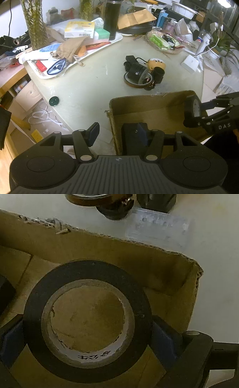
The spot at (x=4, y=237) vs the spot at (x=197, y=377): is the first one farther from the camera? (Y/N)
Y
Using depth, how far is the spot at (x=4, y=237) from the spot at (x=80, y=309) in inches? Just the number.
4.2
Find the distance between the spot at (x=166, y=289) and the camera. I need it in inches. Just the number.
9.0
Depth estimate for the spot at (x=3, y=370), please. I need it in inches. Just the number.
2.7
Is the spot at (x=28, y=194) more than 16 inches from where the picture was taken? (Y/N)
N
Is the spot at (x=35, y=329) nearer than 2.3 inches to the camera or not? (Y/N)
N
Say the depth of the spot at (x=80, y=309). I need it in inches. Just the number.
9.5
